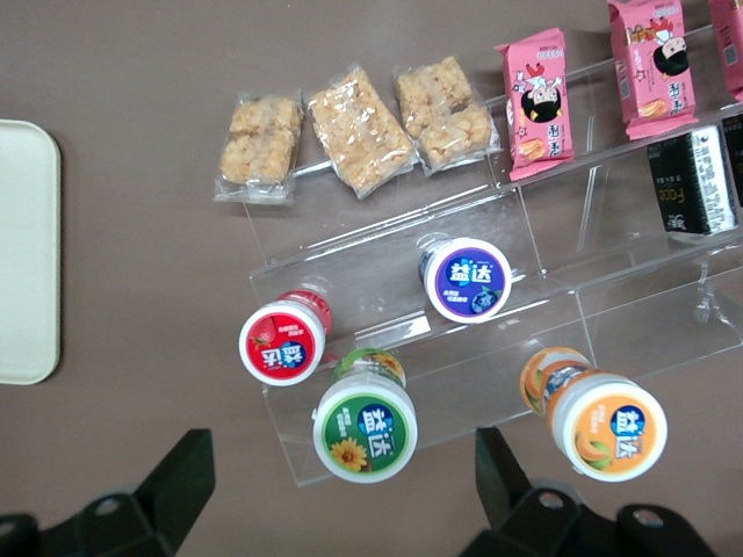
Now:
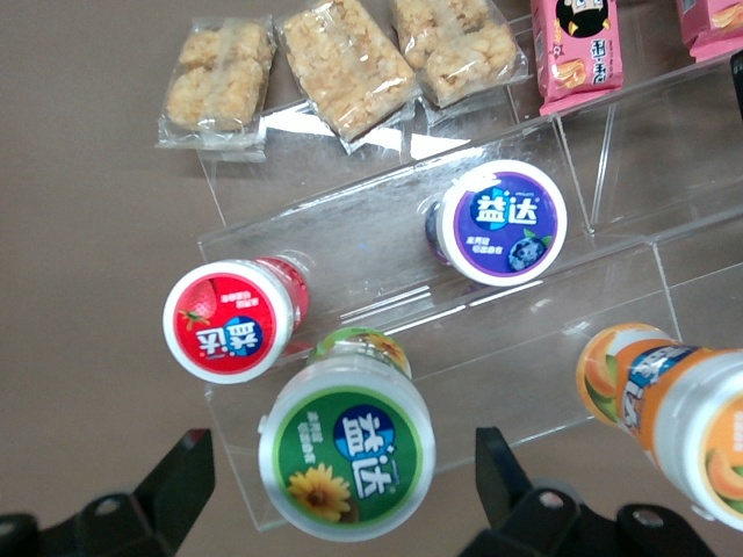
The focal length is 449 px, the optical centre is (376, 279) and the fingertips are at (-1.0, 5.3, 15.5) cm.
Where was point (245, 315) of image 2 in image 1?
[294, 340]
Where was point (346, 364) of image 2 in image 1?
[363, 379]
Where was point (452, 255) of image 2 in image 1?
[433, 303]
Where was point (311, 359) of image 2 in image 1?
[338, 371]
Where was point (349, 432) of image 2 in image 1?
[366, 419]
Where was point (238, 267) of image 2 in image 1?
[289, 308]
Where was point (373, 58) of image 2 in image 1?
[381, 132]
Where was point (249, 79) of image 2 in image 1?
[284, 147]
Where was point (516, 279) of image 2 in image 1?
[476, 318]
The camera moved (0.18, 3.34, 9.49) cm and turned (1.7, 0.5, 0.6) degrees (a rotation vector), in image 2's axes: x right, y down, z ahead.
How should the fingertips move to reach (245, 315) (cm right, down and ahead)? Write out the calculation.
Same point in image 1: (294, 340)
Lens distortion: small
With the camera's turn undone = (294, 340) rotated by (-1.7, -0.5, -0.6) degrees = (290, 355)
Disparity in x = 290 - 245 = 45 px
Pixels from centre = 290 - 376 = -86 px
Depth = (focal length × move right - pixels from centre × move ahead) / disparity = (449 × 0.18 - (-86) × 9.49) / 45 = (80.82 - (-816.14)) / 45 = 896.96 / 45 = 19.9 cm
Right of the camera = (x - centre x) × depth / focal length = (245 - 376) × 19.9 / 449 = -5.8 cm
Down from the camera = (y - centre y) × depth / focal length = (315 - 279) × 19.9 / 449 = 1.6 cm
Offset = (right, down, depth) - fingertips = (-5.8, 1.6, 19.9) - (-1.0, 5.3, 15.5) = (-4.8, -3.7, 4.4) cm
Would the fingertips close on that exact spot? no
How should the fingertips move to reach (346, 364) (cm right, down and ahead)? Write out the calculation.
Same point in image 1: (363, 379)
Lens distortion: small
With the camera's turn undone = (363, 379) rotated by (-1.7, -0.5, -0.6) degrees = (360, 393)
Disparity in y = 393 - 364 = 29 px
Pixels from centre = 393 - 279 = 114 px
Depth = (focal length × move down - pixels from centre × move ahead) / disparity = (449 × 3.34 - 114 × 9.49) / 29 = (1499.66 - 1081.86) / 29 = 417.8 / 29 = 14.4 cm
Right of the camera = (x - centre x) × depth / focal length = (346 - 376) × 14.4 / 449 = -1.0 cm
Down from the camera = (y - centre y) × depth / focal length = (364 - 279) × 14.4 / 449 = 2.7 cm
Offset = (right, down, depth) - fingertips = (-1.0, 2.7, 14.4) - (-1.0, 5.3, 15.5) = (0.0, -2.6, -1.1) cm
Would the fingertips close on that exact spot? no
